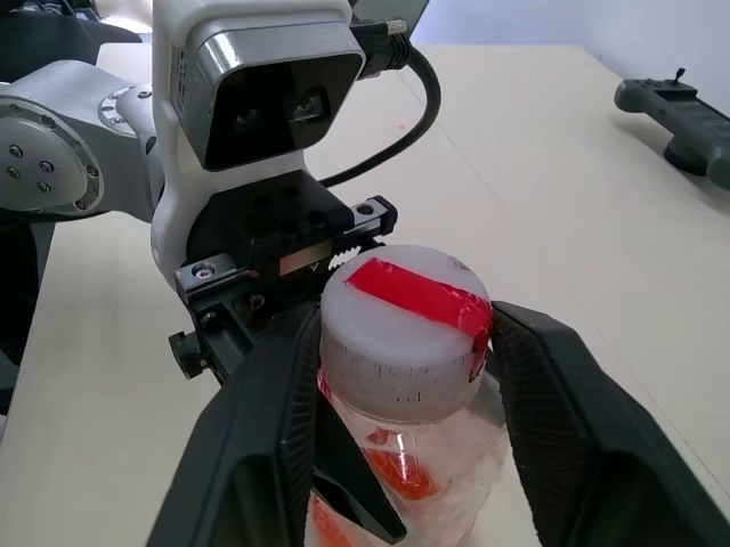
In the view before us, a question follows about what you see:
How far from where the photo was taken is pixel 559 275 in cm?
37.4

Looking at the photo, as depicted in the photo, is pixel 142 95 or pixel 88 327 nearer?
pixel 142 95

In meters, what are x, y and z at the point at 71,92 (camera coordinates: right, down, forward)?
(-0.128, -0.081, 0.198)

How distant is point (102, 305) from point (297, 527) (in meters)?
0.295

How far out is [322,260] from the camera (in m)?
0.148

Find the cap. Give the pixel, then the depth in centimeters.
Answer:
[402,308], 9.7 centimeters

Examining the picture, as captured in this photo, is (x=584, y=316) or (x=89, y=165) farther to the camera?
(x=584, y=316)

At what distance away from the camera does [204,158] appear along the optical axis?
117mm

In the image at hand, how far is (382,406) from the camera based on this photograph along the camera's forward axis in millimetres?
92

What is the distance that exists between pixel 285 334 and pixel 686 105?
0.645 metres

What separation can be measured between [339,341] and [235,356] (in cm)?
4.3

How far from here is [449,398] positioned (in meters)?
0.092

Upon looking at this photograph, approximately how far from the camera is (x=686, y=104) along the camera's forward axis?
53.7cm

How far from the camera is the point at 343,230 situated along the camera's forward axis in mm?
148

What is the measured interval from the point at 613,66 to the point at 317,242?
0.818 meters

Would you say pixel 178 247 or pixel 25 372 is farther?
pixel 25 372

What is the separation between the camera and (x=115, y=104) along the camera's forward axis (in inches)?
7.77

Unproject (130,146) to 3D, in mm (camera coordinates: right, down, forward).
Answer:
(-97, -55, 190)
